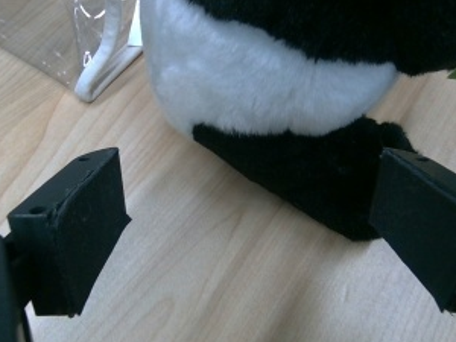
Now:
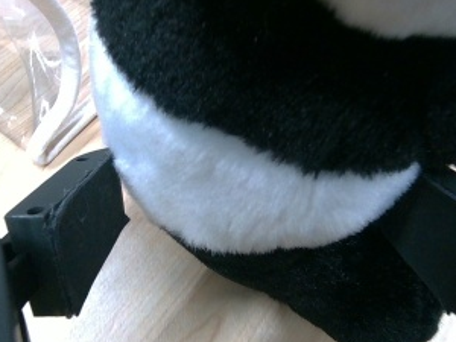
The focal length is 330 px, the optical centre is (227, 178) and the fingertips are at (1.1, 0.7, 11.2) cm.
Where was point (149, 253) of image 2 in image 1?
[183, 163]
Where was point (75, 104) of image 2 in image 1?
[115, 50]
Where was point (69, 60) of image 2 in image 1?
[111, 8]
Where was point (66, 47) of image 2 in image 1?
out of view
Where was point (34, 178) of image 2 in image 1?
[79, 115]
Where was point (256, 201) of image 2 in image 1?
[274, 80]
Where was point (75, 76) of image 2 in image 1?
[116, 24]
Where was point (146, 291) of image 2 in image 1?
[180, 194]
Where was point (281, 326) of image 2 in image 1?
[290, 219]
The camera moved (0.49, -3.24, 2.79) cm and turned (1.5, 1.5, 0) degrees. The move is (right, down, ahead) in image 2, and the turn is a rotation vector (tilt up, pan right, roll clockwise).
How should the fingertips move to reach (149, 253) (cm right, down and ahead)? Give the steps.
Same point in image 1: (183, 163)
Lens distortion: small
With the camera's turn undone = (183, 163) rotated by (-1.5, -1.5, 0) degrees = (174, 172)
Disparity in y = 172 - 253 = -81 px
Pixels from centre = 172 - 178 = -6 px
Depth = (focal length × move down - pixels from centre × move ahead) / disparity = (330 × (-3.24) - (-6) × 2.79) / (-81) = (-1069.2 - (-16.74)) / (-81) = -1052.46 / (-81) = 13.0 cm
Right of the camera = (x - centre x) × depth / focal length = (149 - 227) × 13.0 / 330 = -3.1 cm
Down from the camera = (y - centre y) × depth / focal length = (253 - 178) × 13.0 / 330 = 3.0 cm
From the fingertips = (right, down, depth) - fingertips = (-3.1, 3.0, 13.0) - (1.1, 0.7, 11.2) = (-4.2, 2.3, 1.8) cm
Between the fingers? no
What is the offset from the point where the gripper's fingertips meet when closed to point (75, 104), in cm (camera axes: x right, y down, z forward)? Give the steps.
Same point in image 1: (115, 50)
Lens distortion: small
With the camera's turn undone = (115, 50) rotated by (-1.5, -1.5, 0) degrees = (106, 59)
Disparity in y = 59 - 104 = -45 px
Pixels from centre = 59 - 178 = -119 px
Depth = (focal length × move down - pixels from centre × move ahead) / disparity = (330 × (-3.24) - (-119) × 2.79) / (-45) = (-1069.2 - (-332.01)) / (-45) = -737.19 / (-45) = 16.4 cm
Right of the camera = (x - centre x) × depth / focal length = (75 - 227) × 16.4 / 330 = -7.6 cm
Down from the camera = (y - centre y) × depth / focal length = (104 - 178) × 16.4 / 330 = -3.7 cm
From the fingertips = (right, down, depth) - fingertips = (-7.6, -3.7, 16.4) - (1.1, 0.7, 11.2) = (-8.7, -4.4, 5.2) cm
Between the fingers? no
